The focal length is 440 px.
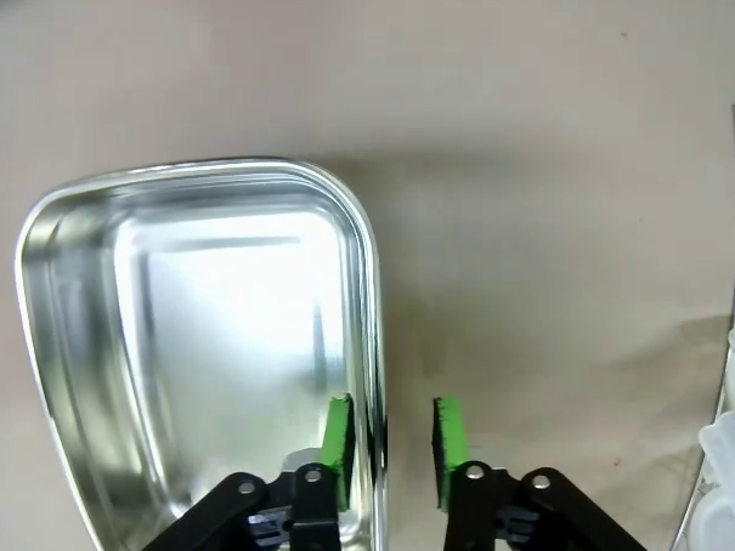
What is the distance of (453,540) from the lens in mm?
78

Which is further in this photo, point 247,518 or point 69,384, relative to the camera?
point 69,384

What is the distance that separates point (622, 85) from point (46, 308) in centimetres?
25.0

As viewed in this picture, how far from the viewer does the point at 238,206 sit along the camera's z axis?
154 mm

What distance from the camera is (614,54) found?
0.515 ft

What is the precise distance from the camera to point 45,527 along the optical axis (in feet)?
0.679

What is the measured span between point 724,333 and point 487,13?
0.638 ft

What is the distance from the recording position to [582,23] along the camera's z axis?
155 millimetres

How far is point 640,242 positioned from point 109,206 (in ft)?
0.724

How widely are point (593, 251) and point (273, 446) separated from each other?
0.158 meters

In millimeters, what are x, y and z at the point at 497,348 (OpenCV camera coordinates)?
(55, 31, 178)

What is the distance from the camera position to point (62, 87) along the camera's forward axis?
164 millimetres

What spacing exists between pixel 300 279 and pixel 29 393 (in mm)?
179

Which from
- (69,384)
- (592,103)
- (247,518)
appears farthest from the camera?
(592,103)

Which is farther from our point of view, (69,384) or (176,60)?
(176,60)

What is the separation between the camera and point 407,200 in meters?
0.170

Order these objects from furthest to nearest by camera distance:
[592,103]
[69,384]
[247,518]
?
[592,103] → [69,384] → [247,518]

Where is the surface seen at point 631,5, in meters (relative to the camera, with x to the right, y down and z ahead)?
(0.123, -0.128, 0.152)

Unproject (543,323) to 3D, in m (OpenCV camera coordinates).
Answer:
(0.075, 0.020, 0.176)

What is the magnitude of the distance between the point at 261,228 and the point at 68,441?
114 mm

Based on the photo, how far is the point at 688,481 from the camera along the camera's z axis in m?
0.188

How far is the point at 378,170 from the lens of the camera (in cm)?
16.8

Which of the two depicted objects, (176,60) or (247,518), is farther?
(176,60)
